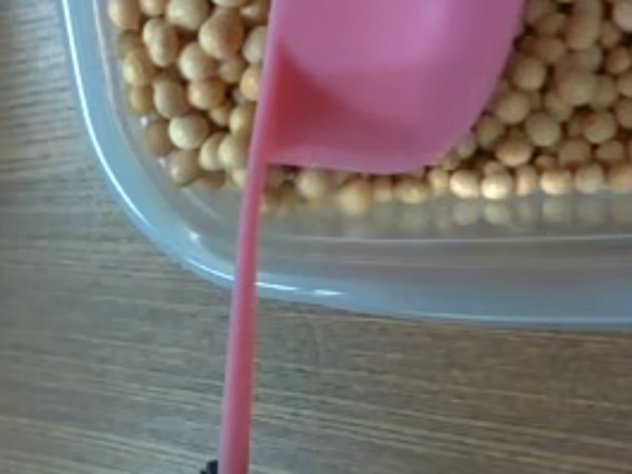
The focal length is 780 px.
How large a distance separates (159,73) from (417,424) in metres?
0.119

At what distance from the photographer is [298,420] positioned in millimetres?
221

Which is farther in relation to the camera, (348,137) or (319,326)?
(319,326)

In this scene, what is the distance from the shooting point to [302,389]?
0.715 feet

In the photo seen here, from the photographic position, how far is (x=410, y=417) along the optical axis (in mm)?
208

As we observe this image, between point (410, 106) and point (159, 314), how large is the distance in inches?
5.23

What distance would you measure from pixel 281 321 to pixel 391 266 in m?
0.090

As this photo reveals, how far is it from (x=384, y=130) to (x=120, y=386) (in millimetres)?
153

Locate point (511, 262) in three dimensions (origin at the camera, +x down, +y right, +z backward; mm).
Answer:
(4, 30, -125)

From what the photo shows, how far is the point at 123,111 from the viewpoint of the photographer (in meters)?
0.137

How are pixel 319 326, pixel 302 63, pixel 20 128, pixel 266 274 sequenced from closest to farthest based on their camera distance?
1. pixel 302 63
2. pixel 266 274
3. pixel 319 326
4. pixel 20 128

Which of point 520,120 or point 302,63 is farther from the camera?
point 520,120

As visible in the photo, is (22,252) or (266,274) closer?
(266,274)

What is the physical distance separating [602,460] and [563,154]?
86 millimetres

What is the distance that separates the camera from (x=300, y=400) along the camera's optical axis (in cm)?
21.9

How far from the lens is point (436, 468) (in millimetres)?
209

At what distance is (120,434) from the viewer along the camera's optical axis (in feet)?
0.803

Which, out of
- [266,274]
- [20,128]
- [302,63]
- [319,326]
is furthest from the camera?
[20,128]

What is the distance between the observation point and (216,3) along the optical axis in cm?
13.7

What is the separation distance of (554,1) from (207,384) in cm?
14.2

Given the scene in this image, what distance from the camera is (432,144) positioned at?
0.126 m

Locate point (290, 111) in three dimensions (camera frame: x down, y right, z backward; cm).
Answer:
(-1.9, -0.4, -11.6)

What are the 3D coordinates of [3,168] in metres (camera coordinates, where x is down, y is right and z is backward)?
(-0.022, -0.100, -0.240)
